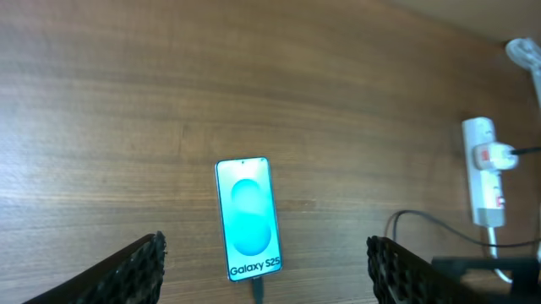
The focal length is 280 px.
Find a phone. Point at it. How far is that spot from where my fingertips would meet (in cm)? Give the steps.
Where the fingertips would meet: pixel (268, 249), depth ≈ 9.5 cm
Phone: pixel (243, 174), depth ≈ 34.7 cm
Ahead = object depth - fingertip depth = 34.7 - 9.5 = 25.2 cm
Right of the fingertips ≈ -3.4 cm
Down from the fingertips ≈ -0.7 cm
Total distance = √(ahead² + right² + down²) = √(25.2² + (-3.4)² + (-0.7)²) = 25.4 cm
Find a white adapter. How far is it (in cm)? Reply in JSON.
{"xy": [491, 159], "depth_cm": 47.6}
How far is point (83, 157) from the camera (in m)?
0.292
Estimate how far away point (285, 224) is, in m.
0.365
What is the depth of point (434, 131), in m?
0.506
